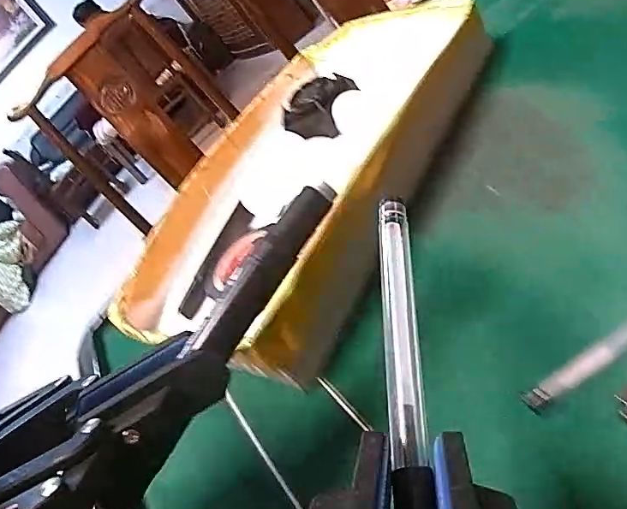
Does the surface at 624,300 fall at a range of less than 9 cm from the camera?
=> Nope
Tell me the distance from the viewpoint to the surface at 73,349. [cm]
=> 267.4 cm
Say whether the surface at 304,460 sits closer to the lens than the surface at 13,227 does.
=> Yep
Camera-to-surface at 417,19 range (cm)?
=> 36.7 cm
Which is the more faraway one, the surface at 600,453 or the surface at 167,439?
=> The surface at 167,439
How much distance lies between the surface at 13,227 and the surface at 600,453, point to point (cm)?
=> 463.0 cm
